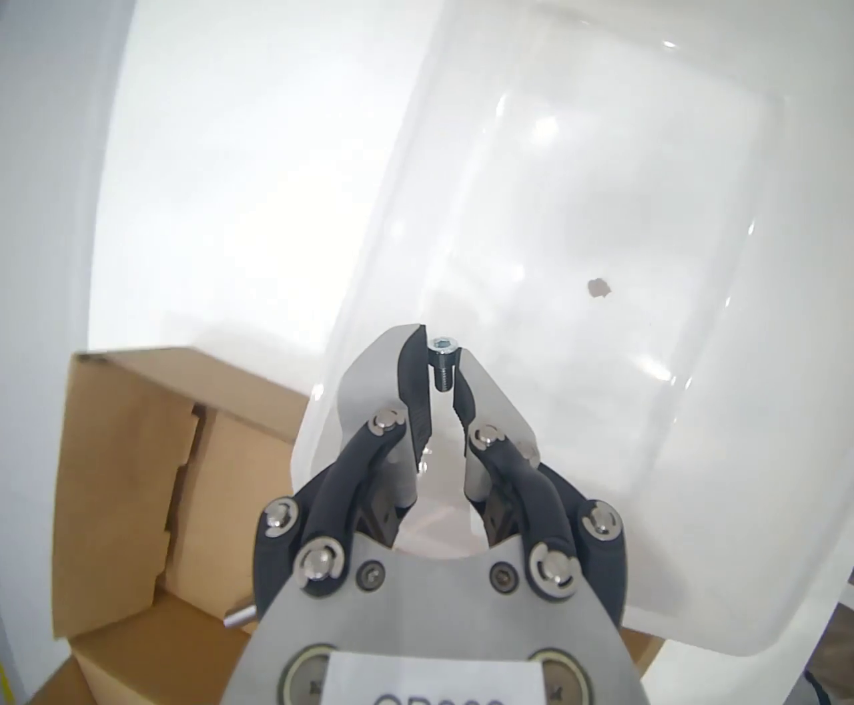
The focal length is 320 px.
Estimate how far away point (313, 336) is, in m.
0.207
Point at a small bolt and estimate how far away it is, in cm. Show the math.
Location: (442, 368)
Endpoints: (444, 337), (444, 392)
Apparent size = 392 − 337 = 55 px
Physical size ≈ 2.2 cm
Depth = focal length × physical size ÷ apparent size = 320 × 2.2 ÷ 55 = 12.8 cm
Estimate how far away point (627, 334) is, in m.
0.191
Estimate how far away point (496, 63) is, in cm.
18.0
